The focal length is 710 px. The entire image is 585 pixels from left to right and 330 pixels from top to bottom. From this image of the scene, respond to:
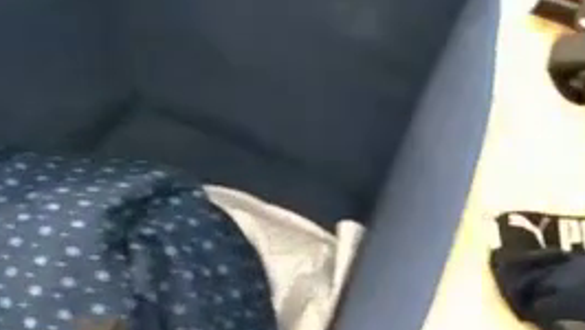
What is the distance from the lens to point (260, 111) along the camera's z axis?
1.555 feet

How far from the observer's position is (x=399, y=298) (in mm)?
268

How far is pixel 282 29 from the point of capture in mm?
422

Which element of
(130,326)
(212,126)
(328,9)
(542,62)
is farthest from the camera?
(542,62)

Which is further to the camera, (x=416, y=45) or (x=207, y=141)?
(x=207, y=141)

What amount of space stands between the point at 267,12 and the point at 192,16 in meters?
0.053

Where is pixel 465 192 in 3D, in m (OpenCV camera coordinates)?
(0.061, 0.010, 0.257)

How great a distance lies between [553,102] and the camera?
0.618 m

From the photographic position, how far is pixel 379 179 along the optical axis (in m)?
0.463

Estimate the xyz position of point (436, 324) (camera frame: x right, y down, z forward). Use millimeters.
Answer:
(105, 117, 513)

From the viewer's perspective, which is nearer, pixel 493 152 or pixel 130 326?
pixel 130 326

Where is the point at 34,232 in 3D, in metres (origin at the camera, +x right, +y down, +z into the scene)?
(-0.121, 0.032, 0.329)

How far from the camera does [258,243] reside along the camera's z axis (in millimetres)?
476

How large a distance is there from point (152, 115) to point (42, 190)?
7.37 inches

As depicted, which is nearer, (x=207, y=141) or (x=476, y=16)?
(x=476, y=16)

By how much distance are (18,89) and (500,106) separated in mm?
387

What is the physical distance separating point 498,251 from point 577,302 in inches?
2.56

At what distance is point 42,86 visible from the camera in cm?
44.6

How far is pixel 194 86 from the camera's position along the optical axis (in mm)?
486

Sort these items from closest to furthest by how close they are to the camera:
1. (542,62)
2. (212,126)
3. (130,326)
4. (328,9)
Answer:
(130,326) < (328,9) < (212,126) < (542,62)

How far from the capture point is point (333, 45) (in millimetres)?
411

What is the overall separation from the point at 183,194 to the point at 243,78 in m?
0.113

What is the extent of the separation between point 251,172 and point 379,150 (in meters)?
0.108
